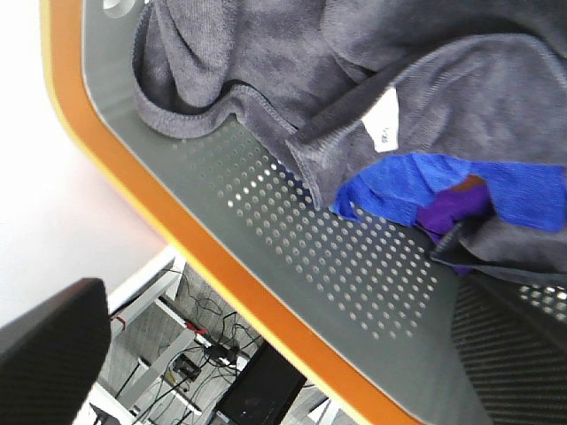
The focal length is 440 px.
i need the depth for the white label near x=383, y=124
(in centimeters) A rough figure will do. 26 centimeters
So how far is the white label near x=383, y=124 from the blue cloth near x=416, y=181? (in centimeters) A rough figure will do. 9 centimeters
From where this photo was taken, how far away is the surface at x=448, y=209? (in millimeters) 363 millimeters
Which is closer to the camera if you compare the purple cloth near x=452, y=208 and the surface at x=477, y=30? the surface at x=477, y=30
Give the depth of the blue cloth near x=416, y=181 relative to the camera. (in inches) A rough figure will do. 13 inches
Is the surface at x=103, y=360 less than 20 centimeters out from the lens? yep
